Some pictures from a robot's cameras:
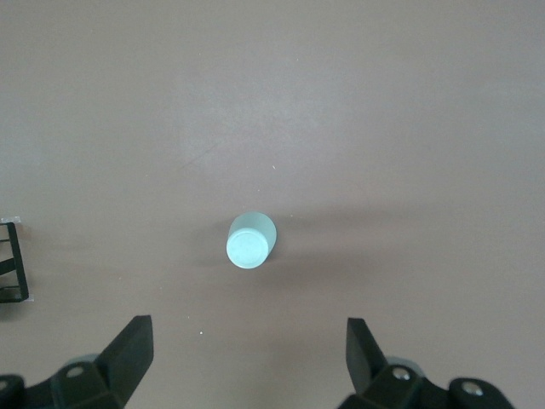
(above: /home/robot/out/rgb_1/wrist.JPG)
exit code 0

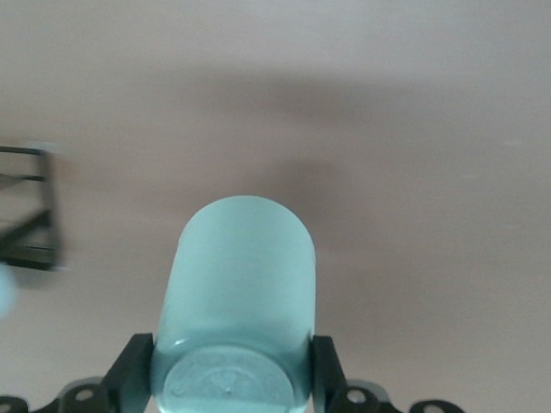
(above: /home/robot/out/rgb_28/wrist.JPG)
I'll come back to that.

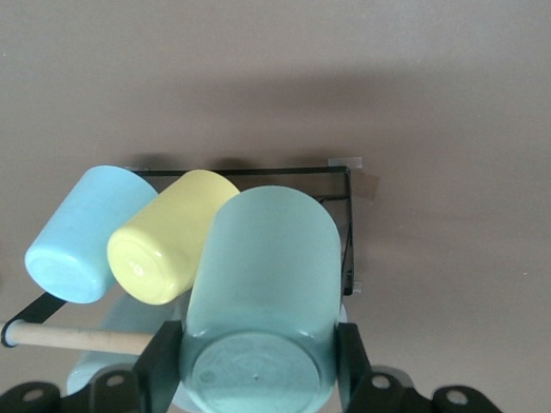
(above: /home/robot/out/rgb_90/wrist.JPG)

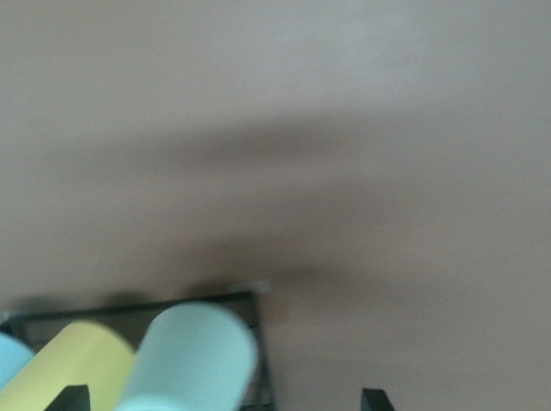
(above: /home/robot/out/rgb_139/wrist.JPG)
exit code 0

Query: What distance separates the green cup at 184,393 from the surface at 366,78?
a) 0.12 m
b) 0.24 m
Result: b
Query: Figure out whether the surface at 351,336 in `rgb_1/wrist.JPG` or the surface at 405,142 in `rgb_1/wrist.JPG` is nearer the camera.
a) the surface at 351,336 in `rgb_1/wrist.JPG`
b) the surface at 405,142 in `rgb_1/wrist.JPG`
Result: a
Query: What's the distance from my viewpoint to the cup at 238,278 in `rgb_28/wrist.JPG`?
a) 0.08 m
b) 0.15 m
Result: b
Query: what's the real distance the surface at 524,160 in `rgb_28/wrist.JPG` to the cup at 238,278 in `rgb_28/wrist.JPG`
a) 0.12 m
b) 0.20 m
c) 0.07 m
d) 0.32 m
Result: d
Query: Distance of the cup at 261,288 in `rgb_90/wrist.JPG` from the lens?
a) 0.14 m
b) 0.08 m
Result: a
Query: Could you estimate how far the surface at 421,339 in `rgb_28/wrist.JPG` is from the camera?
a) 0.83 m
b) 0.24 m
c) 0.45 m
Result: c
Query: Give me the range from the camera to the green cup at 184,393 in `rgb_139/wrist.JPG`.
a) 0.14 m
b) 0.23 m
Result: b
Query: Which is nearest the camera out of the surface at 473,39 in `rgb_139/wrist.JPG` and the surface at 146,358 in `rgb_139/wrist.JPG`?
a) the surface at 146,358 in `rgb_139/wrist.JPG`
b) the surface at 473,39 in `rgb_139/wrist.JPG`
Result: a
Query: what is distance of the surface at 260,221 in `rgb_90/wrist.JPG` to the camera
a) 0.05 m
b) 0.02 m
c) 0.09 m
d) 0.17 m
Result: d
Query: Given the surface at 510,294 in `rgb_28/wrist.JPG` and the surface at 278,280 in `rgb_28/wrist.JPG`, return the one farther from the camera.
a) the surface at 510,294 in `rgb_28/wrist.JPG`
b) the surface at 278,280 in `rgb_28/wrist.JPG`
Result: a
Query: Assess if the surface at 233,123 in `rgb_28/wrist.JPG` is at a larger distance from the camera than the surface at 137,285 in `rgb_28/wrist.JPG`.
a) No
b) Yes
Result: a
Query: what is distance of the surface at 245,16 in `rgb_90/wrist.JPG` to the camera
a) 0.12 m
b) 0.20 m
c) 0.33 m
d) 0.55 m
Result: c
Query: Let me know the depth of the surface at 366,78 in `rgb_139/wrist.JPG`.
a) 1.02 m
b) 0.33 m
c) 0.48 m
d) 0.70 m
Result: b
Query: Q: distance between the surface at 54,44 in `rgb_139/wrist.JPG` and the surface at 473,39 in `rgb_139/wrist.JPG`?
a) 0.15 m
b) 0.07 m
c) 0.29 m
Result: c
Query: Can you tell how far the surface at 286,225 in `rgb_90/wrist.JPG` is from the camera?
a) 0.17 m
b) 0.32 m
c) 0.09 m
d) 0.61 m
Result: a
